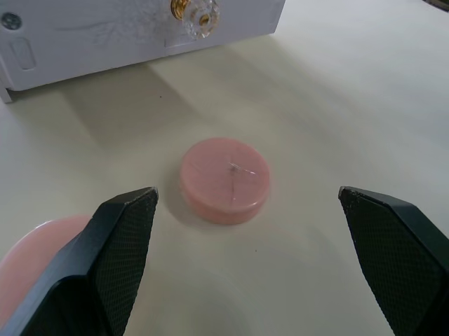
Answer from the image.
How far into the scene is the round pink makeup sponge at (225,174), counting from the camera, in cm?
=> Looks like 16.2 centimeters.
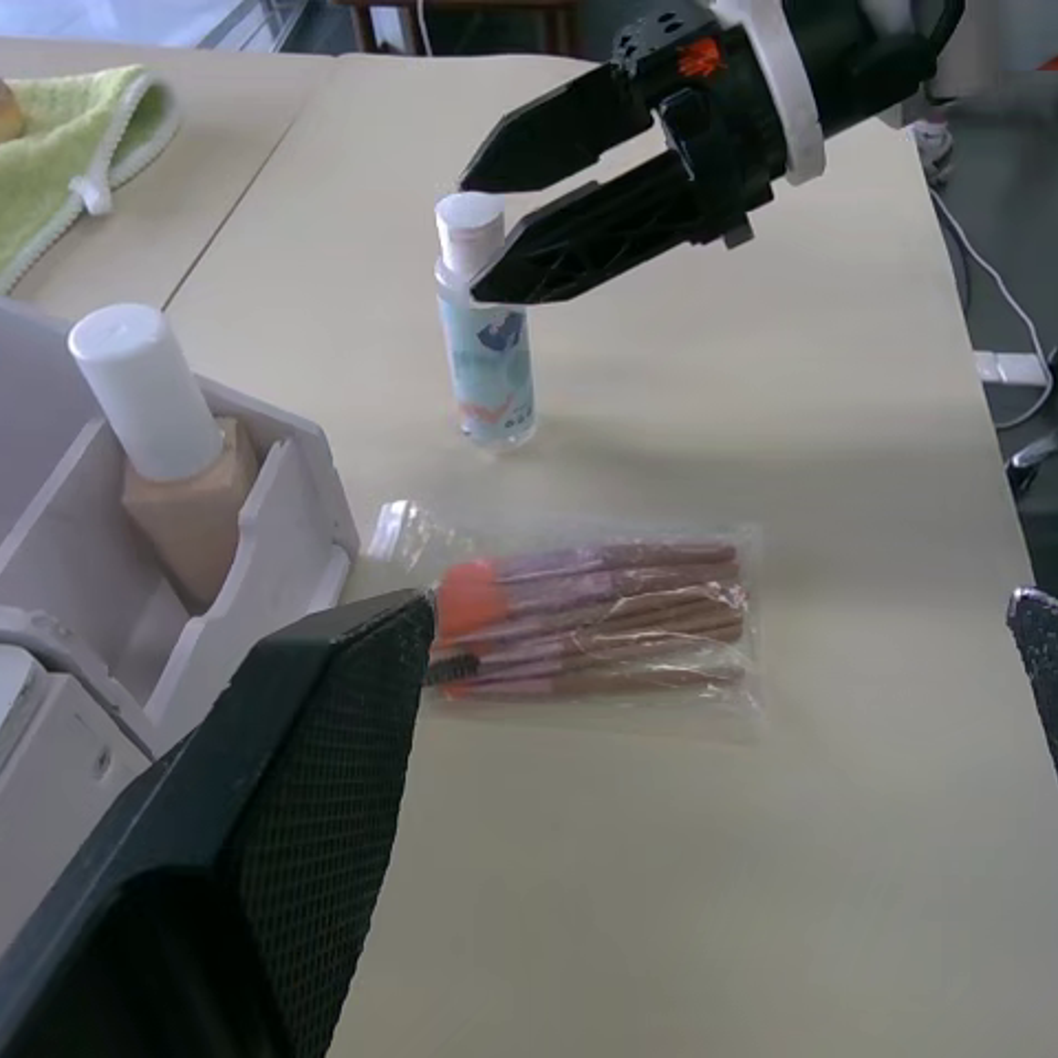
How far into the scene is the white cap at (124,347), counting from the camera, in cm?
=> Looks like 21.1 centimeters.
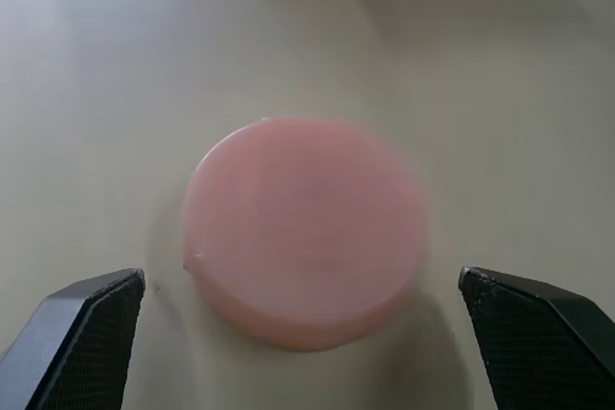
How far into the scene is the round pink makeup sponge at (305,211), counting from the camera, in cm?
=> Looks like 10.2 centimeters.
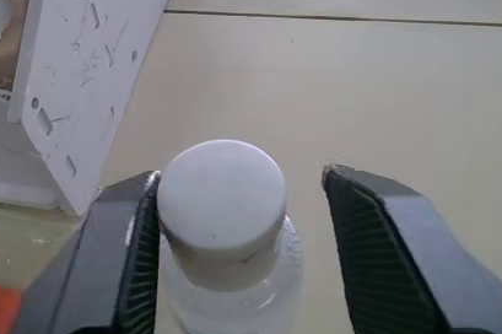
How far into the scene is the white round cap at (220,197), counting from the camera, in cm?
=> Looks like 8.5 centimeters.
